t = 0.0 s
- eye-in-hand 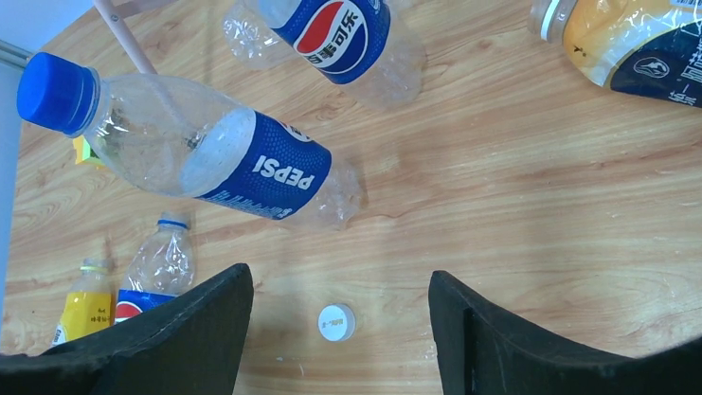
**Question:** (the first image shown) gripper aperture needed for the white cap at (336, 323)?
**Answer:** 32mm

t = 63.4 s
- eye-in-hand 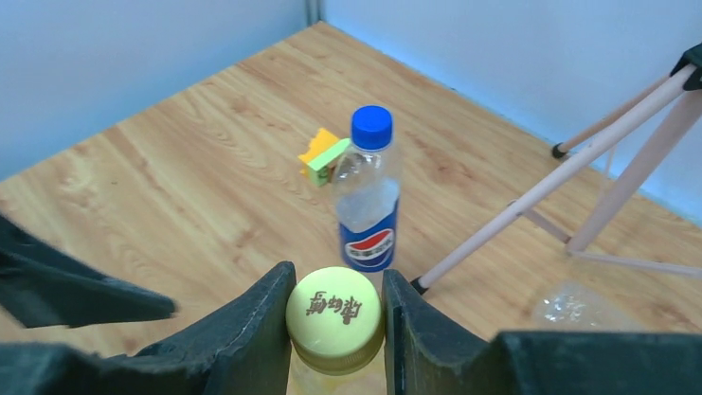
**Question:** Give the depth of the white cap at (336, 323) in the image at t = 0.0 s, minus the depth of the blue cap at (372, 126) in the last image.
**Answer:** 47mm

